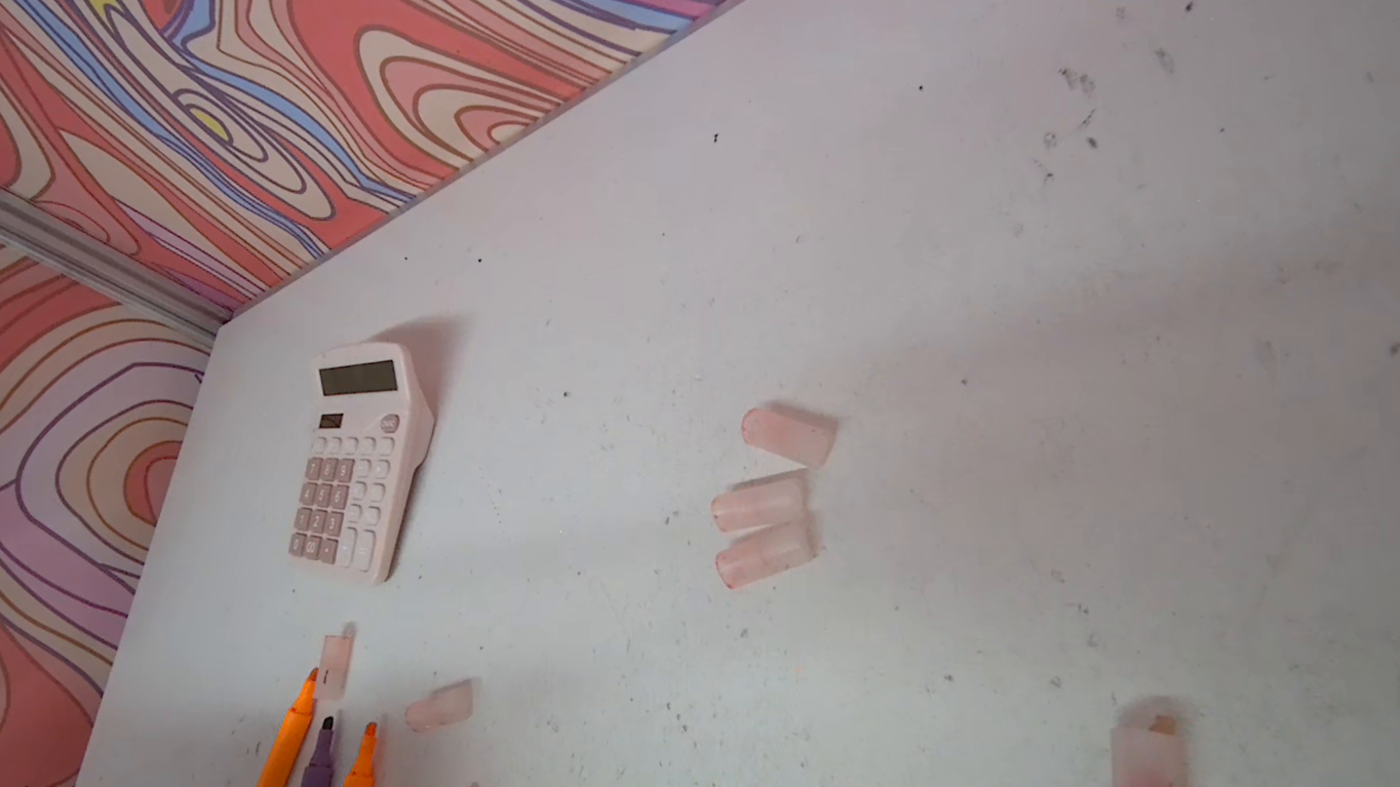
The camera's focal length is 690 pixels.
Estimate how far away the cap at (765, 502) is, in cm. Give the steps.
Physical span ≈ 4.0 cm
Opposite edges: (712, 515), (808, 492)
Span in pixels = √((808 − 712)² + (515 − 492)²) = 99 px
Distance = focal length × physical span / span in pixels = 690 × 4.0 / 99 = 27.9 cm
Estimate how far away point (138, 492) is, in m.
0.754
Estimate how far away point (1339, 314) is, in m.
0.198
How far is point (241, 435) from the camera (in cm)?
64.9
